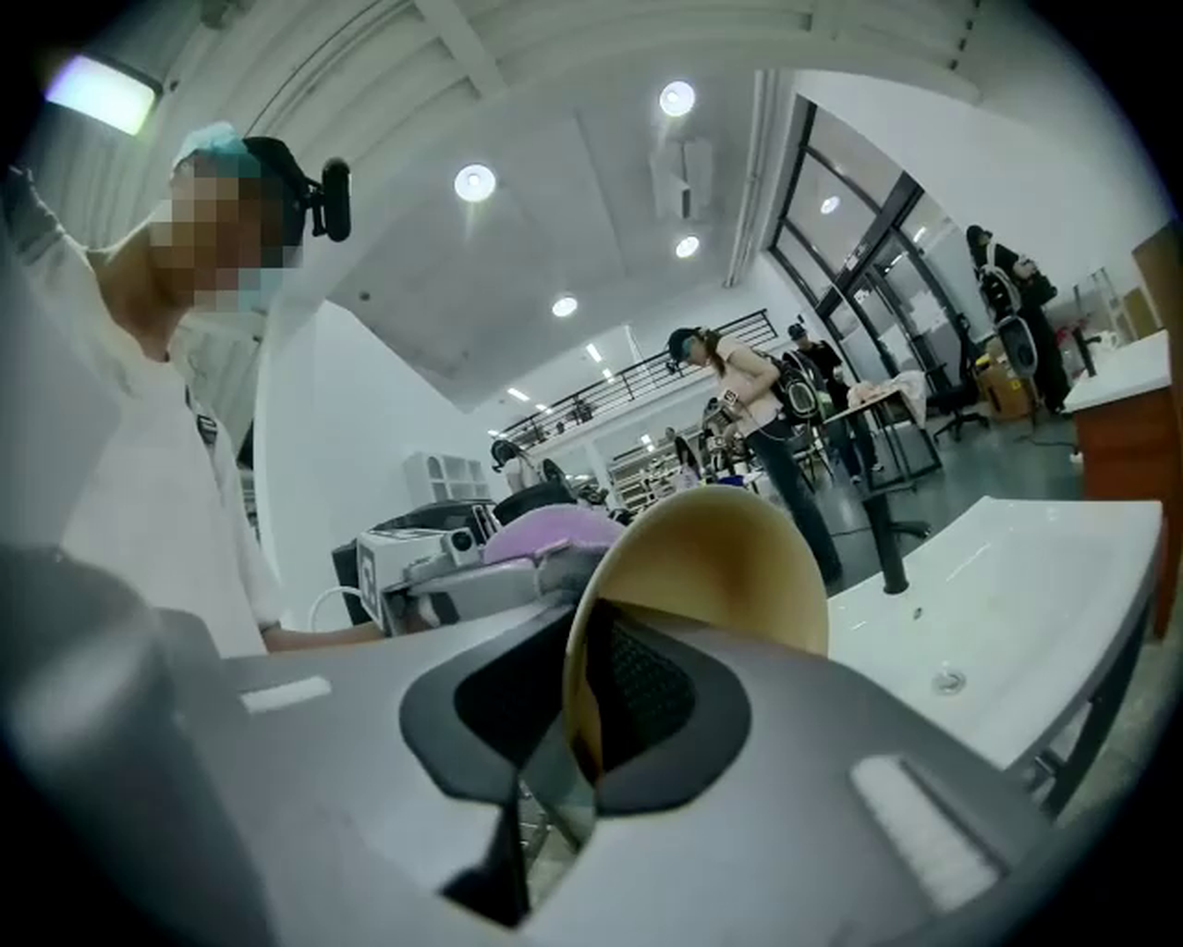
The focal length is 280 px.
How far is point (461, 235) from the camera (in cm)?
360.1
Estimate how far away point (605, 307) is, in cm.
614.6
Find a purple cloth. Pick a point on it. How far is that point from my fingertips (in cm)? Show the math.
Where the fingertips would meet: at (568, 595), depth: about 10.7 cm
Purple cloth: at (544, 528), depth: about 14.3 cm
Forward = object depth - fingertip depth = 14.3 - 10.7 = 3.6 cm
Right of the fingertips: about -1.5 cm
Down from the fingertips: about -2.0 cm
Straight-line distance = sqrt(forward^2 + right^2 + down^2) = sqrt(3.6^2 + (-1.5)^2 + (-2.0)^2) = 4.4 cm
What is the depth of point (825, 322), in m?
3.961
